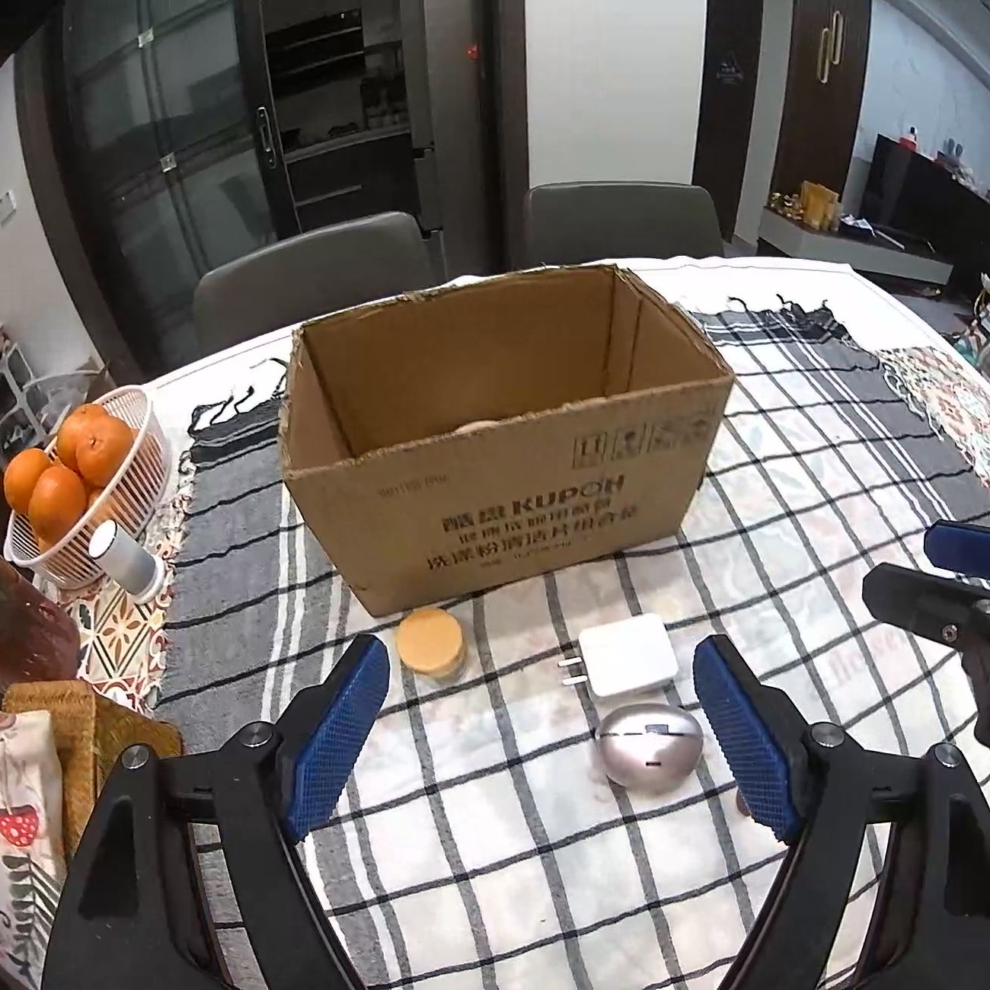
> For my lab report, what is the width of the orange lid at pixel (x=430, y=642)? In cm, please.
4.5 cm
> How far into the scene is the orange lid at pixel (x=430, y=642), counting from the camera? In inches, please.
10.1 in
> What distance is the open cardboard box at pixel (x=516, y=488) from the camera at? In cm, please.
23.6 cm
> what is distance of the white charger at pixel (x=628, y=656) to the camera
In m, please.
0.266 m
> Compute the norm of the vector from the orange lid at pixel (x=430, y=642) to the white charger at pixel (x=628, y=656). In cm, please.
11.6 cm
